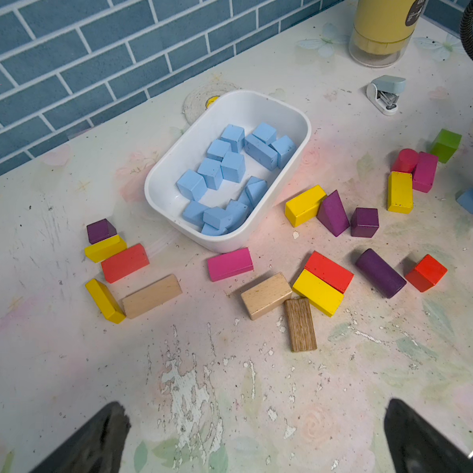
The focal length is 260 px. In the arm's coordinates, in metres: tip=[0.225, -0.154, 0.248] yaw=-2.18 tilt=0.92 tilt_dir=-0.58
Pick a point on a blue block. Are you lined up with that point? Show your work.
Blue block: pixel (192, 186)
Spot straight below the gripper: (262, 394)
Gap right in the picture: about -0.098 m
Gap up in the picture: about 0.261 m
Picture right, in the arm's axes = (cos(yaw), sin(yaw)) = (cos(-2.18), sin(-2.18)) = (-0.572, -0.820)
Picture up, in the arm's axes = (-sin(yaw), cos(yaw)) = (0.820, -0.572)
Move = gap right * picture right + gap up * picture up = -0.098 * (-0.572, -0.820) + 0.261 * (0.820, -0.572) = (0.270, -0.069) m
Goal = tip + move = (0.225, -0.154) + (0.270, -0.069) = (0.495, -0.223) m
Distance to move = sqrt(0.270^2 + (-0.069)^2) = 0.279 m
Lined up (within 0.02 m)? 0.279 >= 0.02, so no
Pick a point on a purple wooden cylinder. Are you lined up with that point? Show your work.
Purple wooden cylinder: pixel (376, 270)
Spot straight below the gripper: (262, 394)
Gap right in the picture: about 0.147 m
Gap up in the picture: about 0.129 m
Picture right, in the arm's axes = (cos(yaw), sin(yaw)) = (cos(-2.18), sin(-2.18)) = (-0.572, -0.820)
Picture up, in the arm's axes = (-sin(yaw), cos(yaw)) = (0.820, -0.572)
Move = gap right * picture right + gap up * picture up = 0.147 * (-0.572, -0.820) + 0.129 * (0.820, -0.572) = (0.022, -0.194) m
Goal = tip + move = (0.225, -0.154) + (0.022, -0.194) = (0.247, -0.348) m
Distance to move = sqrt(0.022^2 + (-0.194)^2) = 0.195 m
Lined up (within 0.02 m)? 0.195 >= 0.02, so no
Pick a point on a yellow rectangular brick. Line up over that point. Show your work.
Yellow rectangular brick: pixel (302, 207)
Spot straight below the gripper: (262, 394)
Gap right in the picture: about 0.063 m
Gap up in the picture: about 0.219 m
Picture right, in the arm's axes = (cos(yaw), sin(yaw)) = (cos(-2.18), sin(-2.18)) = (-0.572, -0.820)
Picture up, in the arm's axes = (-sin(yaw), cos(yaw)) = (0.820, -0.572)
Move = gap right * picture right + gap up * picture up = 0.063 * (-0.572, -0.820) + 0.219 * (0.820, -0.572) = (0.144, -0.177) m
Goal = tip + move = (0.225, -0.154) + (0.144, -0.177) = (0.369, -0.331) m
Distance to move = sqrt(0.144^2 + (-0.177)^2) = 0.228 m
Lined up before the move (within 0.02 m)? 0.228 >= 0.02, so no
